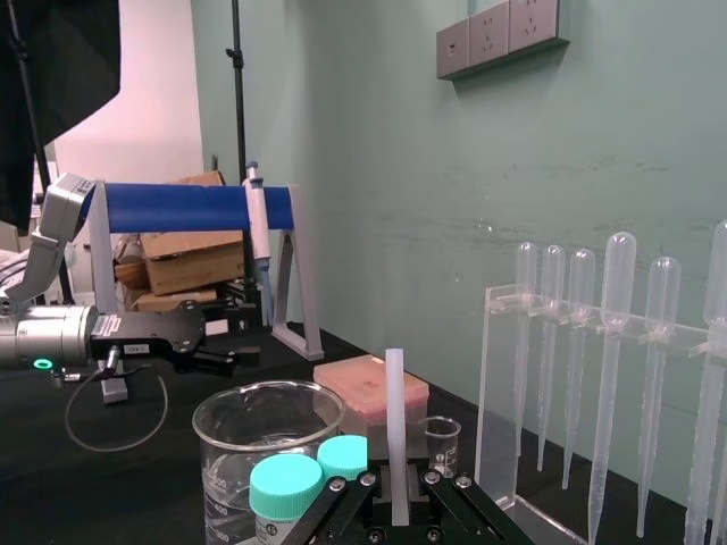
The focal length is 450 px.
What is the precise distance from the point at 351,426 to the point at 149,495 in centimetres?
19.2

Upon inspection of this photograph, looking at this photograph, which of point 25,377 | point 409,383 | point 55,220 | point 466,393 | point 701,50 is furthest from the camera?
point 466,393

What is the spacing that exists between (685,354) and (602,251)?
495mm

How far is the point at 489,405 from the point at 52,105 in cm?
126.0

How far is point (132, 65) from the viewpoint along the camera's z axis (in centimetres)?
221.6

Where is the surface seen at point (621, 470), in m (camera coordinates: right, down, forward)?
(0.379, 0.286, 0.662)

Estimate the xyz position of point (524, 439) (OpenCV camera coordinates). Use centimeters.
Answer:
(16.5, 17.0, 47.1)

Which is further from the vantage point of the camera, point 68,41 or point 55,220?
point 68,41

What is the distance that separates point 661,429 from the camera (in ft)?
2.004

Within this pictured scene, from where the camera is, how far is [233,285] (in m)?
1.794

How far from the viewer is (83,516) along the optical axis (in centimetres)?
35.4

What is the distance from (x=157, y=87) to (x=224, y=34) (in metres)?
0.556

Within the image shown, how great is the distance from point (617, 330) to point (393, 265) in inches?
34.05

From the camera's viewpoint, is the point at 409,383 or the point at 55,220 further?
the point at 409,383

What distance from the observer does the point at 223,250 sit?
6.148 feet

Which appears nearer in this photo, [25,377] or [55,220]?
[55,220]

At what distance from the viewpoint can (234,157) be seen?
2.038 meters

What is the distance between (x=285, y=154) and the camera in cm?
156.5

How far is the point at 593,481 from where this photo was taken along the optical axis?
0.886 ft

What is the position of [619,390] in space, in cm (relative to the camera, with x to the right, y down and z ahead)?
(37.2, 16.3, 65.6)

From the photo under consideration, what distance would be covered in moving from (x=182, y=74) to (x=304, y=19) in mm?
1300

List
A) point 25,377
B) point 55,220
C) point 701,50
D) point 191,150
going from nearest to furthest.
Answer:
point 55,220 → point 701,50 → point 25,377 → point 191,150

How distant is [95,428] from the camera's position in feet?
1.604
